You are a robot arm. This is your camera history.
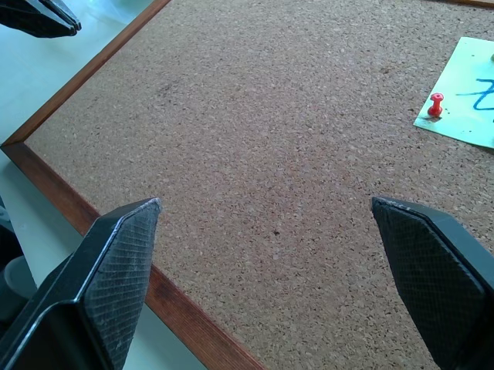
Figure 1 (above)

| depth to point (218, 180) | 19.3 cm. |
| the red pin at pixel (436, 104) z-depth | 16.9 cm. |
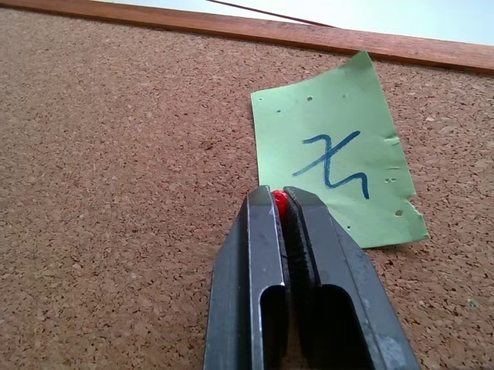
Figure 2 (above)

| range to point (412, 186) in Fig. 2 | 10.3 cm. |
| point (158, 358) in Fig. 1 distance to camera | 15.3 cm. |
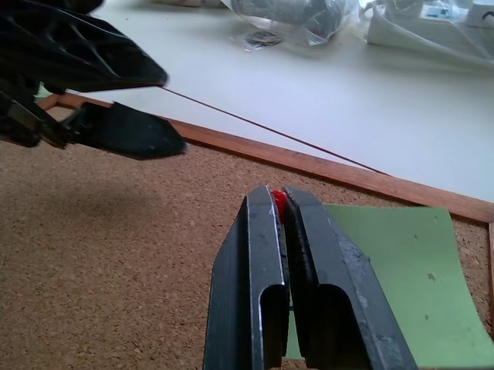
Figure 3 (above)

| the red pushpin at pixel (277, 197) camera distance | 8.8 cm. |
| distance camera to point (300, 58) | 34.6 cm. |
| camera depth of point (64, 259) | 16.8 cm. |
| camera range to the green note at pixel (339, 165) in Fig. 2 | 11.2 cm. |
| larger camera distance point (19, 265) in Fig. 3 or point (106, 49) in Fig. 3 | Point (19, 265) in Fig. 3. |
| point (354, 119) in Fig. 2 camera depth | 12.3 cm. |
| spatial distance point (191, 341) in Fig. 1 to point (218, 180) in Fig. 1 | 9.2 cm. |
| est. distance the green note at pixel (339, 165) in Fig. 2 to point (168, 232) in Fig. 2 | 6.6 cm. |
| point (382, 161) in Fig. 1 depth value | 17.0 cm. |
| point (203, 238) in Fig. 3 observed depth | 17.4 cm. |
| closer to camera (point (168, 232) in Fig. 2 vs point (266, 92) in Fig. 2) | Point (168, 232) in Fig. 2. |
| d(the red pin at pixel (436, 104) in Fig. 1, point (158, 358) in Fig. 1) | 20.3 cm. |
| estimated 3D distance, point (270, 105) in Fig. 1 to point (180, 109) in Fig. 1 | 7.2 cm. |
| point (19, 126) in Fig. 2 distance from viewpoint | 14.6 cm. |
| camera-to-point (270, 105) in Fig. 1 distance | 21.3 cm. |
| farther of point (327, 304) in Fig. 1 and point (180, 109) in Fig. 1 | Point (180, 109) in Fig. 1. |
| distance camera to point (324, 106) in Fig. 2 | 12.9 cm. |
